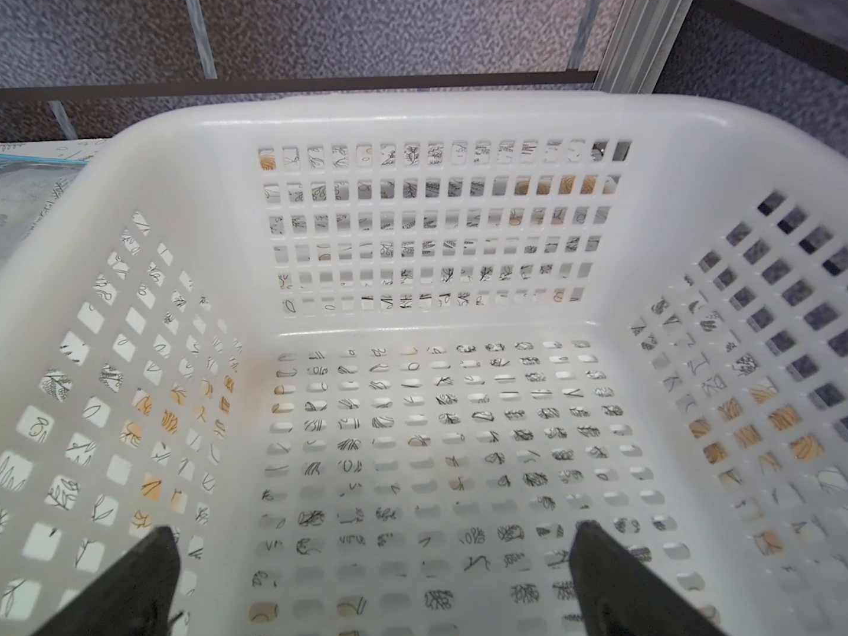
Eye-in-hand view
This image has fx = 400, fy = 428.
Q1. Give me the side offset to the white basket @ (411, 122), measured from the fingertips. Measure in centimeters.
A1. It comes to 1.7cm to the right.

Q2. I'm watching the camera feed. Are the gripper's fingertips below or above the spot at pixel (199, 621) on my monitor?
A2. In the picture, the gripper's fingertips are above the spot at pixel (199, 621).

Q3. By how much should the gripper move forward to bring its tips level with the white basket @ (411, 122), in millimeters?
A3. Estimated 133mm.

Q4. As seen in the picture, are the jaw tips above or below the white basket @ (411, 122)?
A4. The jaw tips appear below the white basket @ (411, 122) in the picture.

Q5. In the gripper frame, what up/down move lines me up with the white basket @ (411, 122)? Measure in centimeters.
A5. You'd move 8.3cm up.

